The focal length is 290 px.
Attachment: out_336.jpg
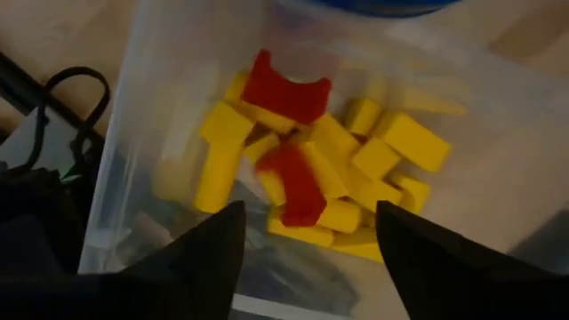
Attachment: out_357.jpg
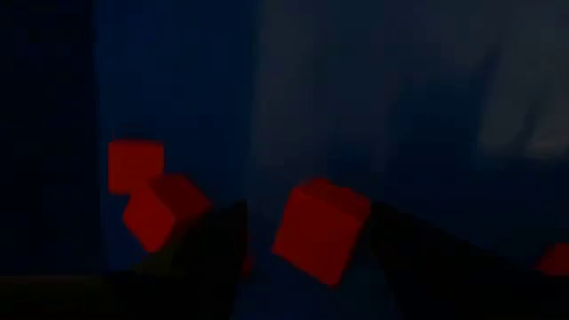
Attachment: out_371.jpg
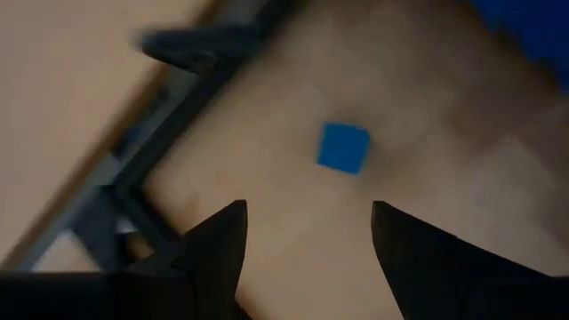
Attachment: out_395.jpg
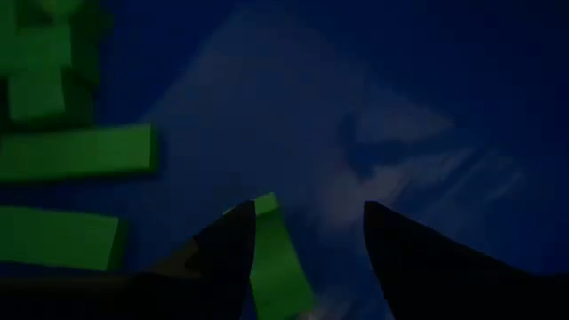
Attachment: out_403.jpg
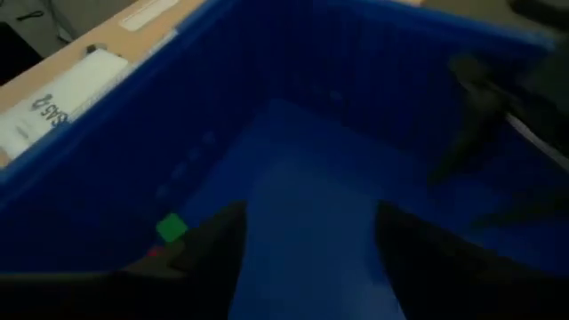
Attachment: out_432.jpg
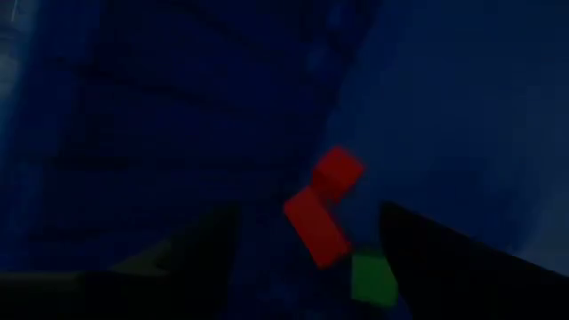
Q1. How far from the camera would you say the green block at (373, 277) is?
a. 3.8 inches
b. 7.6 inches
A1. b

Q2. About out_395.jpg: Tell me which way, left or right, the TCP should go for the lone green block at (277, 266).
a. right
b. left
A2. b

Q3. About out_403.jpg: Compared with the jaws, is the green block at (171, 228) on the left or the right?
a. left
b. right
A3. a

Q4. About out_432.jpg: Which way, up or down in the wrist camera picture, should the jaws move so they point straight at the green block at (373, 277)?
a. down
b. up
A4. a

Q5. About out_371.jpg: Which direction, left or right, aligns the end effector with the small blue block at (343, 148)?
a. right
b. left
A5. a

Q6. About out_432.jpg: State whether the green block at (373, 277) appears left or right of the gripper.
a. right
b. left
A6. a

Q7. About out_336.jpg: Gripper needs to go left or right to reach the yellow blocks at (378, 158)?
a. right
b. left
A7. a

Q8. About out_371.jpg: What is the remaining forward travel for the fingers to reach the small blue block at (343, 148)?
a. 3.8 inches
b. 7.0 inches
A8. a

